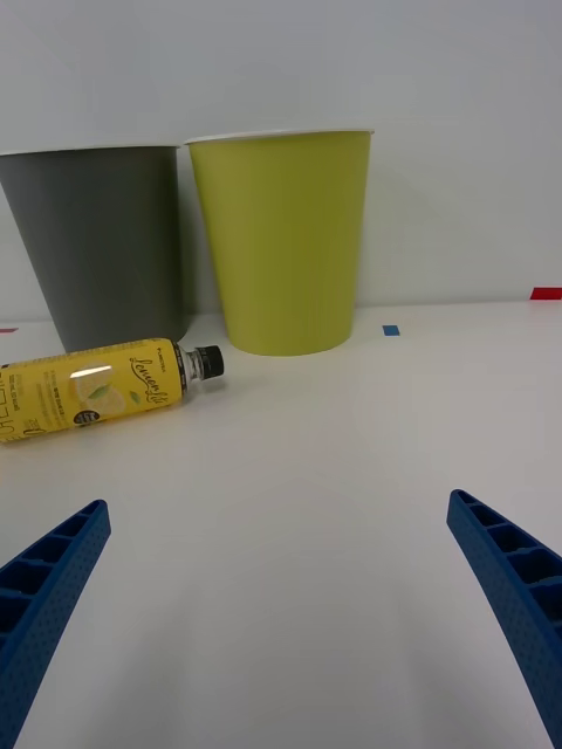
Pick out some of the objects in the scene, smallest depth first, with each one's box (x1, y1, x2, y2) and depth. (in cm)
yellow bottle: [0, 338, 224, 442]; 37.0 cm
yellow-green bucket: [189, 130, 371, 356]; 45.4 cm
dark gray bucket: [0, 146, 186, 351]; 47.3 cm

